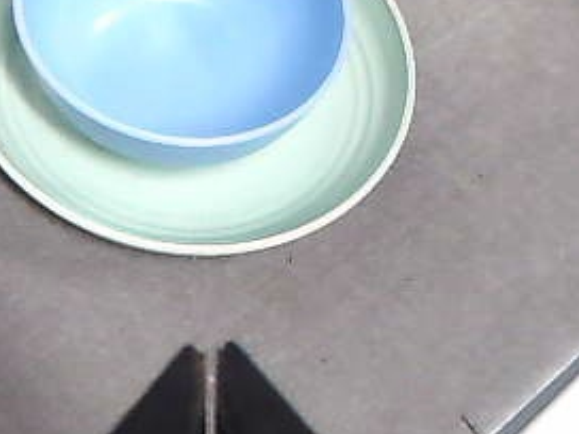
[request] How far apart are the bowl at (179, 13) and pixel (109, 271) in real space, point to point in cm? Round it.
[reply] 13
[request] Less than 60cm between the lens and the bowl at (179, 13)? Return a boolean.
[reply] True
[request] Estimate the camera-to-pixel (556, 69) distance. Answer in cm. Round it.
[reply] 48
